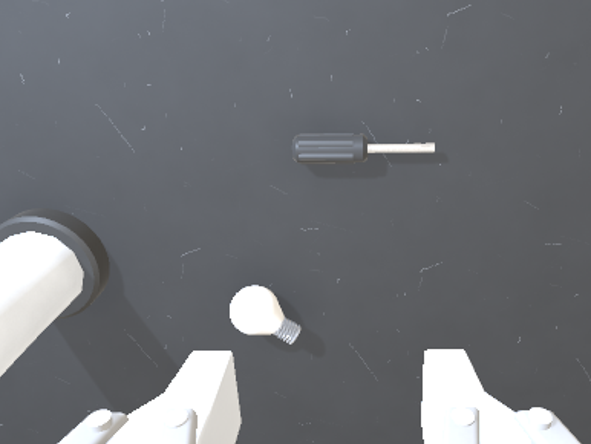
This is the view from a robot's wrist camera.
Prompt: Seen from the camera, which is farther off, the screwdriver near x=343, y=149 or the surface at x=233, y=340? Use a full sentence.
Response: Of the pair the screwdriver near x=343, y=149 and the surface at x=233, y=340, the one farther out is the surface at x=233, y=340.

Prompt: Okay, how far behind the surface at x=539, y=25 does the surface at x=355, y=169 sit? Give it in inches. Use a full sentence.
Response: The surface at x=355, y=169 is farther from the camera than the surface at x=539, y=25 by 2.3 in.

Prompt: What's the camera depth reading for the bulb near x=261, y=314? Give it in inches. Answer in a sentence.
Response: The camera's distance to the bulb near x=261, y=314 comes out to 16.9 in.

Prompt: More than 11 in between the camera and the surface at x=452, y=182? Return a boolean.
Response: true

